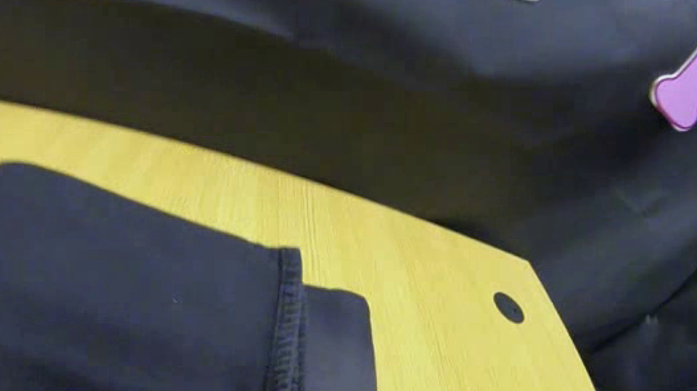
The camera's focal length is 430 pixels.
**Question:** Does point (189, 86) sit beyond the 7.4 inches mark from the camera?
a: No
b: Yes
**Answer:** b: Yes

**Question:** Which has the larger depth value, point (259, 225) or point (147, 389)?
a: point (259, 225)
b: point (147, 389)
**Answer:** a: point (259, 225)

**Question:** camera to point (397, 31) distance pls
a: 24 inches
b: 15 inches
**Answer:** b: 15 inches

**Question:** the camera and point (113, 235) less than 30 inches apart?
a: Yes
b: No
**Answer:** a: Yes

